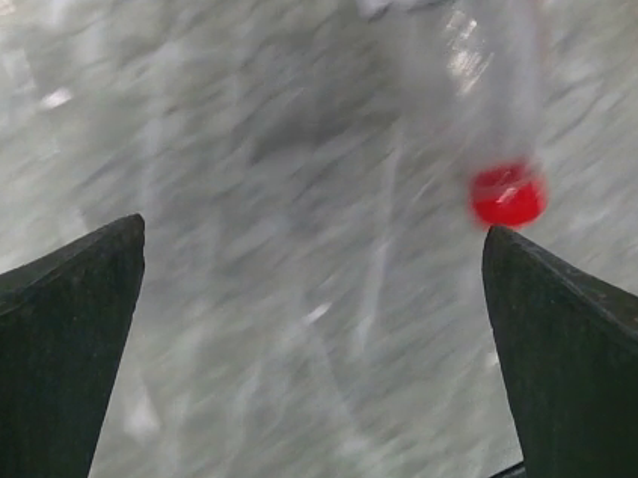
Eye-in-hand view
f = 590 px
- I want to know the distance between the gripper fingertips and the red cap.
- 0.118 meters
